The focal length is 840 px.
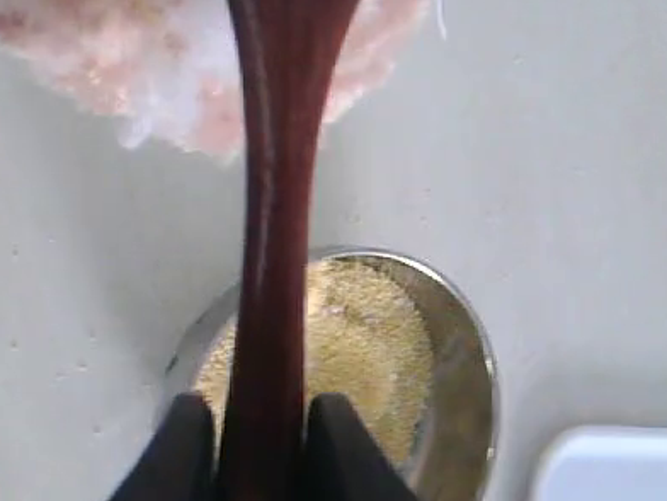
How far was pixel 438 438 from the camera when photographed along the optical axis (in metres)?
0.35

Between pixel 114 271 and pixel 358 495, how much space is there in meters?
0.24

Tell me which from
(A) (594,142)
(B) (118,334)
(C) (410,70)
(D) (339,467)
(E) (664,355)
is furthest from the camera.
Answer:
(E) (664,355)

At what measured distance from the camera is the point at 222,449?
101 millimetres

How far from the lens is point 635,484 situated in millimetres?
485

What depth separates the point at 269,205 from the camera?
10.4 centimetres

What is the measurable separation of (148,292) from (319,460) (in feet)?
0.77

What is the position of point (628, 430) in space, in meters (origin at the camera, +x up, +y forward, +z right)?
(-0.096, 0.470, 0.157)

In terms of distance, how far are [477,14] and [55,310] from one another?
0.23 meters

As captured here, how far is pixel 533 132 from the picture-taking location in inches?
16.74

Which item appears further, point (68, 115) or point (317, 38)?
point (68, 115)

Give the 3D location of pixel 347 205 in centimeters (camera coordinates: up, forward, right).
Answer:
(2.0, 36.9, 0.6)

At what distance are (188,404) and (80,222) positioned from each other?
21.2cm

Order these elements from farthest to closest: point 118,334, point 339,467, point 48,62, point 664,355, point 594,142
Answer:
1. point 664,355
2. point 594,142
3. point 118,334
4. point 48,62
5. point 339,467

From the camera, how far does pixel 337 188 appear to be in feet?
1.20

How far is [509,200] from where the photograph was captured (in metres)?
0.42

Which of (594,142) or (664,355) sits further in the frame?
(664,355)

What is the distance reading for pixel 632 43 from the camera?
0.46 m

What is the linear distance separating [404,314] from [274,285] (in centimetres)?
23.9

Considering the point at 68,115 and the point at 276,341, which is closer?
the point at 276,341

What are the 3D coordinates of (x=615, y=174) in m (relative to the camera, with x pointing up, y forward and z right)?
(0.040, 0.458, 0.148)

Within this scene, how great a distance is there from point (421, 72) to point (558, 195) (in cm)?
10.6

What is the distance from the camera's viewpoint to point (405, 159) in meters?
0.38
